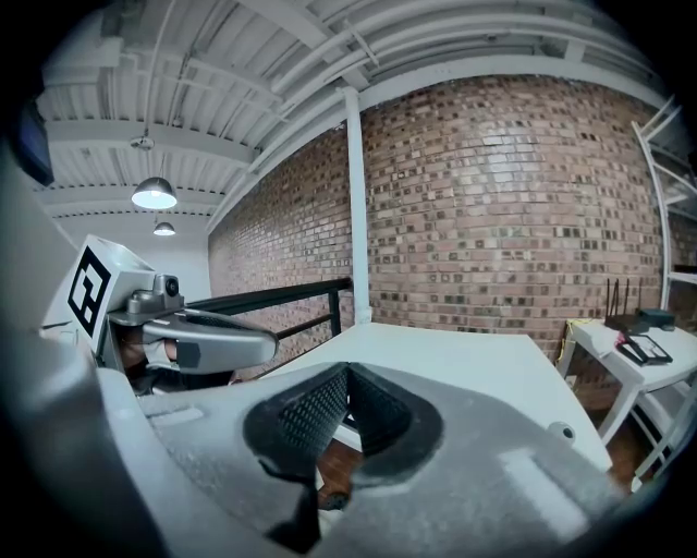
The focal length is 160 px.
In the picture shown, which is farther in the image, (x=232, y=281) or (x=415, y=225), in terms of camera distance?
(x=232, y=281)

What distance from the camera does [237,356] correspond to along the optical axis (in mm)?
102

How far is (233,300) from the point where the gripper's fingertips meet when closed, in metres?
0.62

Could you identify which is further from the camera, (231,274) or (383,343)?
(231,274)

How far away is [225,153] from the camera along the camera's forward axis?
1467 mm

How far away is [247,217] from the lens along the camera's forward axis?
2042 mm

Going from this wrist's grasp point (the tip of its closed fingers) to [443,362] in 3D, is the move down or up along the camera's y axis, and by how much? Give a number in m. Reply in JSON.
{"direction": "down", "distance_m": 0.192}

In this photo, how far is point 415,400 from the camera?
0.06 m

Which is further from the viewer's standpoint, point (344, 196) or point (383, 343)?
point (344, 196)

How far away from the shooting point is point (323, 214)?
1.28 metres

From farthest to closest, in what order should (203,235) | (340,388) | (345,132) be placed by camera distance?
(203,235), (345,132), (340,388)

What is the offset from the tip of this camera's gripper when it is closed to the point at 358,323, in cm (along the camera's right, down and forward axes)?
(5.3, 15.8, 73.0)

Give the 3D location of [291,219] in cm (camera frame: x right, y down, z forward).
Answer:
(-57.6, -61.6, 150.7)

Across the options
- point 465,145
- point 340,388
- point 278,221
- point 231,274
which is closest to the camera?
point 340,388

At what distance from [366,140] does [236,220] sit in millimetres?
2343

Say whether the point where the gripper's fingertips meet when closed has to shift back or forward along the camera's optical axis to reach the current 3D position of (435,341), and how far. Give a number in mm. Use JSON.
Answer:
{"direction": "forward", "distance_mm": 469}

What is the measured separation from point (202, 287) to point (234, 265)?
2009 millimetres

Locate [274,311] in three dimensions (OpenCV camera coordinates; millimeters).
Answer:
(-862, 331, 1782)

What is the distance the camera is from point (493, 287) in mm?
708

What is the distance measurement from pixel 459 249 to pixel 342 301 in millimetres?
866

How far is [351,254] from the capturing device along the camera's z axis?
1179 mm

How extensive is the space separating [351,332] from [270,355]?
0.63 metres

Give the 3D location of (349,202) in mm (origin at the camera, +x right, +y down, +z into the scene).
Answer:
(-7, -592, 1143)

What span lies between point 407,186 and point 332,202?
0.59 m

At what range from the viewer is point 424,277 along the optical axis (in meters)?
0.92

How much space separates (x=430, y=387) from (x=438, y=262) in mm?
935

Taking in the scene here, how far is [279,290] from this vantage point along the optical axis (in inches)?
28.55
